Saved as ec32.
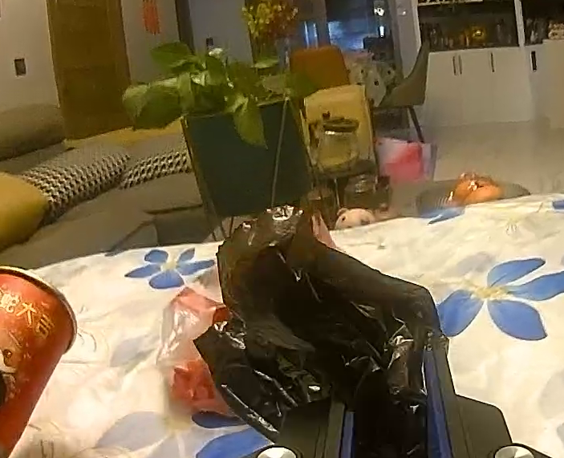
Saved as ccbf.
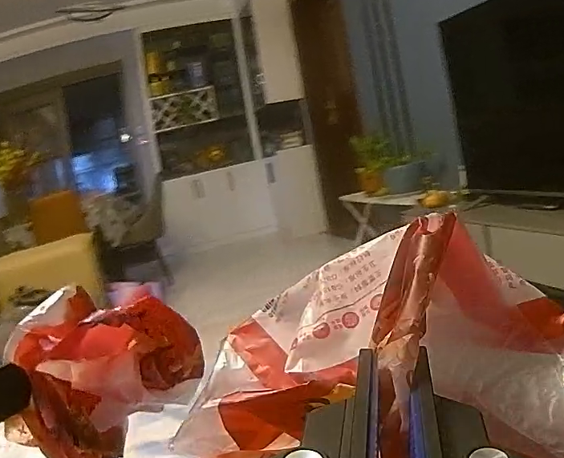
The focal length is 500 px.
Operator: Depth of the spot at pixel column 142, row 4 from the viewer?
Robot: 4.72m
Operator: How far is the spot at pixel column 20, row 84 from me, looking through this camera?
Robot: 4.61m
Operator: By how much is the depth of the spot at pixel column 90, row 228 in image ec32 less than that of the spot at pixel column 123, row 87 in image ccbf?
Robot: 3.32m
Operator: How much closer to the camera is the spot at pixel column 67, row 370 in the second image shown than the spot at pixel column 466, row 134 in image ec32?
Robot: 3.95m
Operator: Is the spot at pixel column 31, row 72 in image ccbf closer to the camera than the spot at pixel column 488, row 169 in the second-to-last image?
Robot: nope
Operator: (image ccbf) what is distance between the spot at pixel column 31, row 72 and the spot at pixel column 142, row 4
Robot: 1.38m
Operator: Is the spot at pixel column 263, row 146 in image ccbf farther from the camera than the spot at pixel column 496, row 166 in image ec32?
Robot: yep
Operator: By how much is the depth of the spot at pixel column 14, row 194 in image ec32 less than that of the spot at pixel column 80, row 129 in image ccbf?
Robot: 3.16m
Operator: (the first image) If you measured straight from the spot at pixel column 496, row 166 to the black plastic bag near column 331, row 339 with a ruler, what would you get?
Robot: 3.15m
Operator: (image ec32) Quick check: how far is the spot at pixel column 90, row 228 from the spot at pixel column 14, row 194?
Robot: 0.41m
